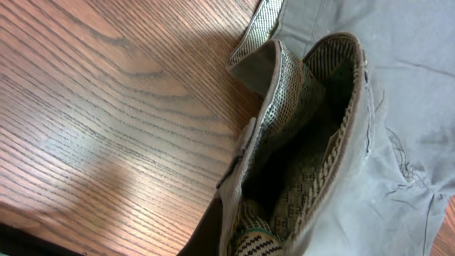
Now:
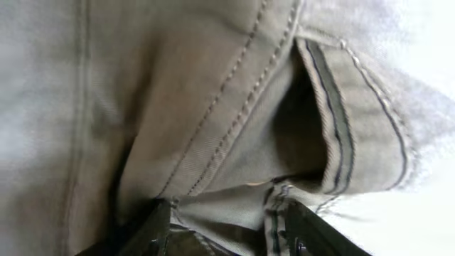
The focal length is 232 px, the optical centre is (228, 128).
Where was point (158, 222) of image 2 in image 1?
on the gripper
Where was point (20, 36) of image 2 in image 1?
out of view
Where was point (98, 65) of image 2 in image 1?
out of view
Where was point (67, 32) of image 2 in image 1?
out of view
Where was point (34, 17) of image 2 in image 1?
out of view
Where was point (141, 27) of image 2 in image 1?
out of view
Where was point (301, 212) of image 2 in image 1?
on the gripper
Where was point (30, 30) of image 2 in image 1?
out of view
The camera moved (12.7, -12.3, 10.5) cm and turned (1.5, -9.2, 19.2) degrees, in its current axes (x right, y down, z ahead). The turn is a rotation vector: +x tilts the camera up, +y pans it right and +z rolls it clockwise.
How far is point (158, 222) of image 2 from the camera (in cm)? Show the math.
In image 1: it moves with the camera, so can't triangulate
Depth ≈ 8.3 cm
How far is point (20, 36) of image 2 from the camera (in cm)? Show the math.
In image 1: out of view, so can't triangulate
Depth ≈ 7.8 cm
